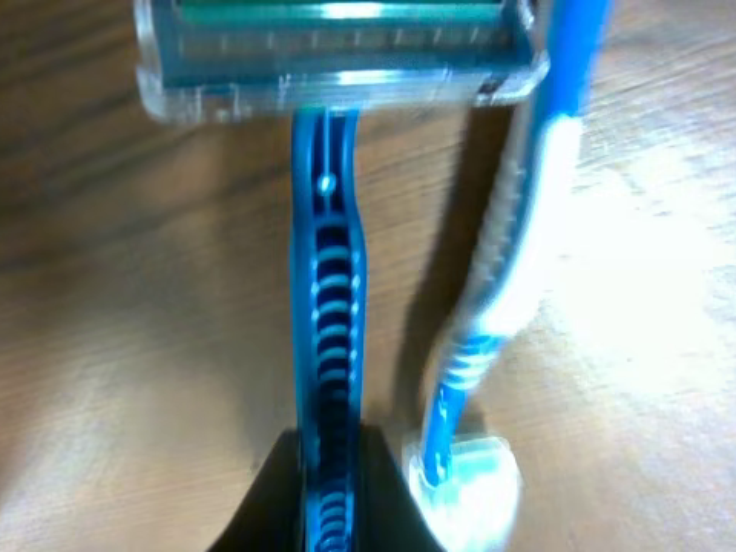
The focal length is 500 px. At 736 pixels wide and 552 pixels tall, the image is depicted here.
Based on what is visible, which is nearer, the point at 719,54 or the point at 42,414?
the point at 719,54

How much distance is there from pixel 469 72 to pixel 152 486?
12.0cm

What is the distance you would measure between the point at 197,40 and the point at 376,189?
0.036m

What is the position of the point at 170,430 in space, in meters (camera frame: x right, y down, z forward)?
(-0.046, 0.036, 0.112)

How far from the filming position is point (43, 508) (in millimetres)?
125

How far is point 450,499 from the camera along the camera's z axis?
11.6cm

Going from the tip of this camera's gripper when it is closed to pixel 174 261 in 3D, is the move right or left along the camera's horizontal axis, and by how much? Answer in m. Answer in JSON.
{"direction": "left", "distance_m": 0.025}

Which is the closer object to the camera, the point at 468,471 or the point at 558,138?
the point at 558,138

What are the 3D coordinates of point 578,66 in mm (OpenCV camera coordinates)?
(30, -30, 73)

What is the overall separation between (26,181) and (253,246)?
0.130ft

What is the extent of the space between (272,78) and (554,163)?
0.148 feet

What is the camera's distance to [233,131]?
0.253ft

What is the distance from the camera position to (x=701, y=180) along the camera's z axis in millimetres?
89

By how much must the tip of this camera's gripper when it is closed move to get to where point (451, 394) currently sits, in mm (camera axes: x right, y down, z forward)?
(27, -10, 11)

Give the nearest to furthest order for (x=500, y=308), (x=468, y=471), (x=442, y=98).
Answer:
(x=442, y=98), (x=500, y=308), (x=468, y=471)

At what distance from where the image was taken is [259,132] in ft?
0.255

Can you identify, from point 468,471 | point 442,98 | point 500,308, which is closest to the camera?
point 442,98

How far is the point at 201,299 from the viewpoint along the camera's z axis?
0.094 meters

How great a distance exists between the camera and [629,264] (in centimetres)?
9.7

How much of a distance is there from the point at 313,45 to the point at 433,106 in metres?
0.021

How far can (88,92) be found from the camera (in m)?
0.072

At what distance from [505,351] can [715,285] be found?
41mm

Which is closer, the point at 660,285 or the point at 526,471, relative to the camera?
the point at 660,285

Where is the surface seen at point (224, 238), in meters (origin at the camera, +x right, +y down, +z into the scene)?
(-0.026, -0.007, 0.087)

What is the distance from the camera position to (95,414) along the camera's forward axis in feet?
0.354

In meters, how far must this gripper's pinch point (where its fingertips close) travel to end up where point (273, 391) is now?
0.019

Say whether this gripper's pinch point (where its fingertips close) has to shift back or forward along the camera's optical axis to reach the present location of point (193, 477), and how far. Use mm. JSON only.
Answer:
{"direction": "forward", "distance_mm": 28}
